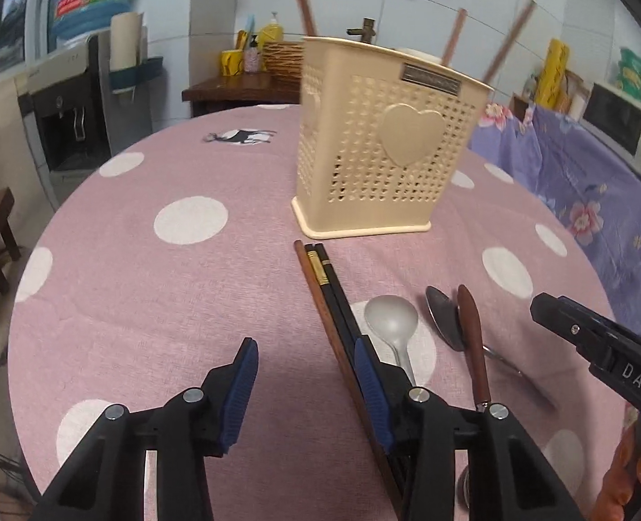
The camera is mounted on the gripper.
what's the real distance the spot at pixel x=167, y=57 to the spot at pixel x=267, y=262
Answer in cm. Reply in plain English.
Close to 87.6 cm.

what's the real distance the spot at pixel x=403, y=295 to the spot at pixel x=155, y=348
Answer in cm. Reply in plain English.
Close to 17.5 cm.

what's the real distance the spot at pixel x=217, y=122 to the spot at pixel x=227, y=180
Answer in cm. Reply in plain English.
Close to 21.8 cm.

